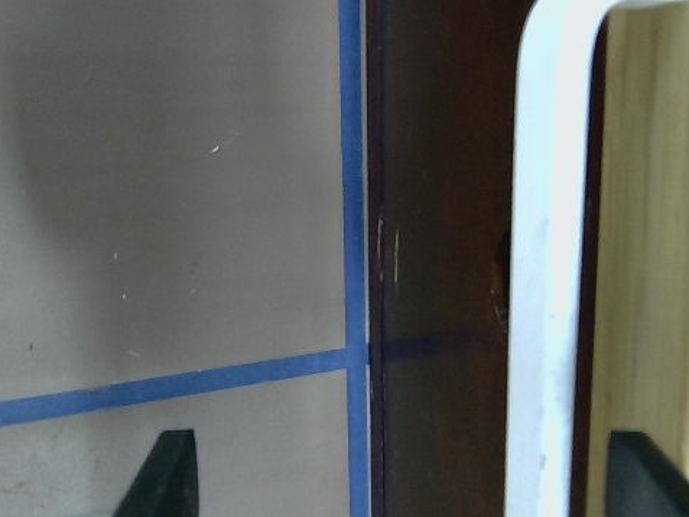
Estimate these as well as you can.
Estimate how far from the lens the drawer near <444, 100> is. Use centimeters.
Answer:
It's about 22.3 centimeters away.
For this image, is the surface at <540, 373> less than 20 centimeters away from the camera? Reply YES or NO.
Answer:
YES
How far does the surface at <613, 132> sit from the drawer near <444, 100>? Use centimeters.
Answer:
Close to 8.3 centimeters.
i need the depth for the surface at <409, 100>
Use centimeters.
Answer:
24.6 centimeters, roughly.
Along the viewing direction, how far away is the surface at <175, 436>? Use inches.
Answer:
It's about 5.7 inches away.
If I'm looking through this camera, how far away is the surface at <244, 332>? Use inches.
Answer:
Depth: 11.2 inches.
